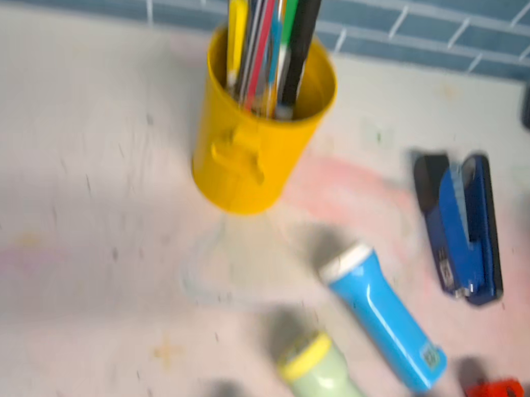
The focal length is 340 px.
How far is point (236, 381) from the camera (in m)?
0.26
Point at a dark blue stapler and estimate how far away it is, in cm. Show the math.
Location: (454, 192)
Endpoints: (450, 162), (467, 300)
Span in the image = sqrt((467 - 450)**2 + (300 - 162)**2) = 139 px
True span ~ 13.4 cm
Depth = focal length * true span / span in the image = 340 * 13.4 / 139 = 32.8 cm
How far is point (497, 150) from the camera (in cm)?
43.6
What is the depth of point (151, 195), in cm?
30.7
